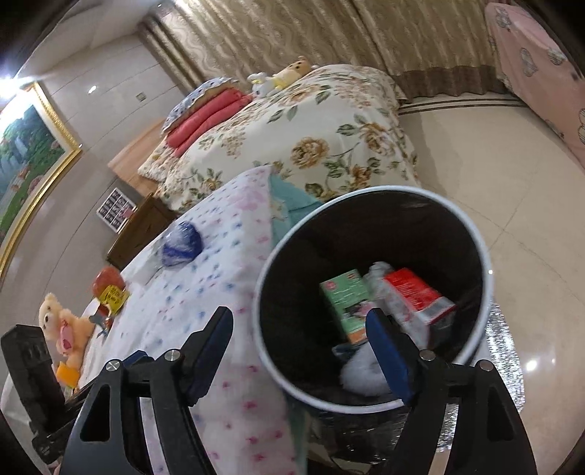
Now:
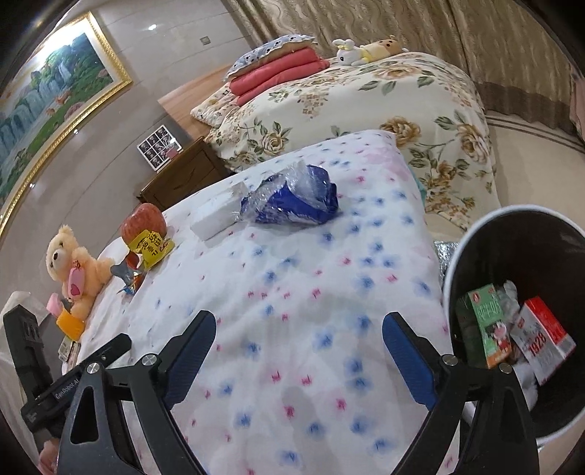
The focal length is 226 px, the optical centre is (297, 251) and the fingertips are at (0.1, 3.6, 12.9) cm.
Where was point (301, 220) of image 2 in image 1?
[181, 260]
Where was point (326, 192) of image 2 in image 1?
[190, 238]
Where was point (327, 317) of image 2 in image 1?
[188, 316]
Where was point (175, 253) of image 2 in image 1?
[130, 298]
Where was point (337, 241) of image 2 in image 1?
[198, 268]
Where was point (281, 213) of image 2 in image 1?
[171, 258]
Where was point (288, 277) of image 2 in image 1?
[176, 297]
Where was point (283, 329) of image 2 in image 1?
[171, 328]
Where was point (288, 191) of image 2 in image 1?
[167, 244]
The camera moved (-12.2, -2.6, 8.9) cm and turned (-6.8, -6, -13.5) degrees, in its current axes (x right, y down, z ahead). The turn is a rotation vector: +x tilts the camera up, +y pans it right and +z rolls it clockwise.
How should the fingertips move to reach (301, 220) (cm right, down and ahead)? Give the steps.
In image 1: (181, 260)
Lens distortion: too large to triangulate
Estimated depth ≈ 19.2 cm
Right of the camera = (x − centre x) × depth ÷ focal length = (301 − 297) × 19.2 ÷ 226 = 0.3 cm
Down from the camera = (y − centre y) × depth ÷ focal length = (220 − 251) × 19.2 ÷ 226 = -2.6 cm
Offset = (right, down, depth) − fingertips = (0.3, -2.6, 19.2) − (0.1, 3.6, 12.9) = (0.2, -6.2, 6.3) cm
If I closed now, would that point be between the fingertips? no
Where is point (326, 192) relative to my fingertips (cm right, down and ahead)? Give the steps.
In image 1: (190, 238)
Lens distortion: too large to triangulate
Estimated depth ≈ 18.4 cm
Right of the camera ≈ 2.5 cm
Down from the camera ≈ -5.0 cm
Offset = (right, down, depth) − fingertips = (2.5, -5.0, 18.4) − (0.1, 3.6, 12.9) = (2.4, -8.6, 5.5) cm
If I closed now, would that point be between the fingertips? no
